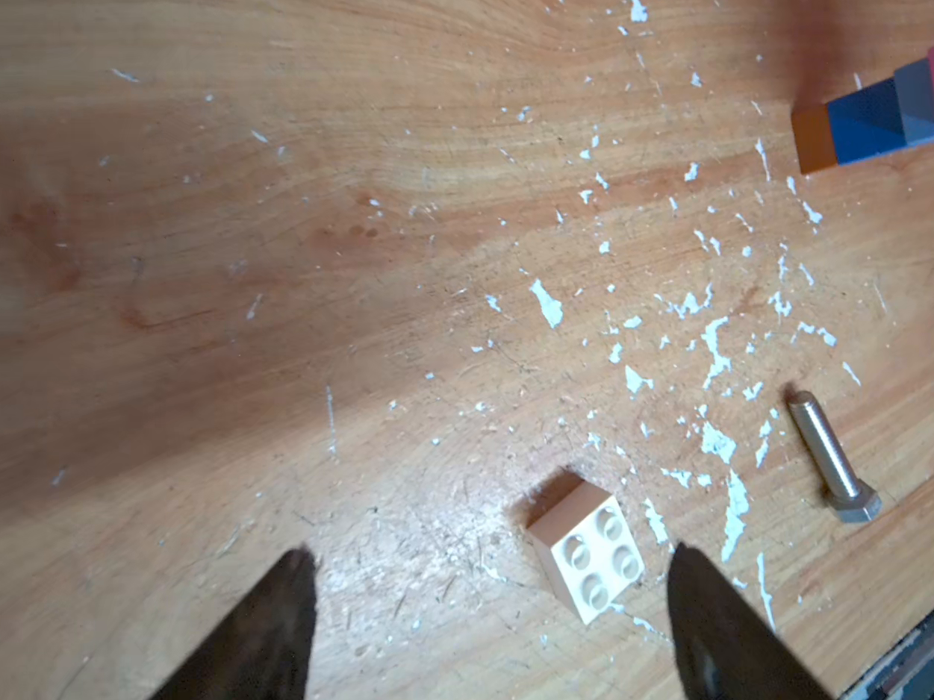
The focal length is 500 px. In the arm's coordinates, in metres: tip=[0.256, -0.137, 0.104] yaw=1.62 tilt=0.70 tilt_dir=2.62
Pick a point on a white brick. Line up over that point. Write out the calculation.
White brick: pixel (587, 554)
Spot straight below the gripper: (381, 466)
Error right in the image ≈ 0.072 m
Error up in the image ≈ -0.032 m
Image right, in the arm's axes = (cos(yaw), sin(yaw)) = (cos(1.62), sin(1.62)) = (-0.049, 0.999)
Image up, in the arm's axes = (-sin(yaw), cos(yaw)) = (-0.999, -0.049)
Move = error right × image right + error up × image up = 0.072 × (-0.049, 0.999) + (-0.032) × (-0.999, -0.049) = (0.028, 0.073) m
Target = tip + move = (0.256, -0.137) + (0.028, 0.073) = (0.284, -0.064) m
Distance to move = √(0.028² + 0.073²) = 0.078 m
Lined up already (within 0.02 m)? 0.078 ≥ 0.02, so no
